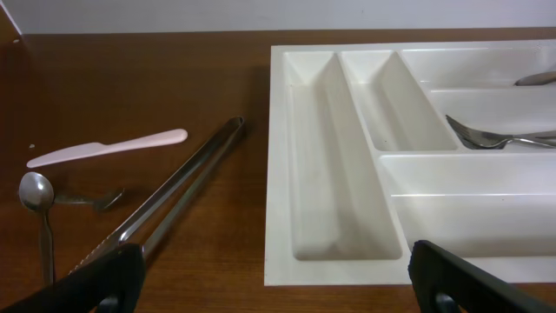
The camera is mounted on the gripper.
Suppose a detector swapped the horizontal pixel positions of the fork near (487, 139) and the metal spoon near (36, 186), with x growing rightward. Would the x-value it gives the metal spoon near (36, 186) be too large or too small?
Too large.
Is the metal spoon near (36, 186) in the direction the gripper goes when it moves right in the camera image?
No.
The fork near (487, 139) sits toward which compass direction, east or west, if this photo was taken with the camera level and looking south?
West.
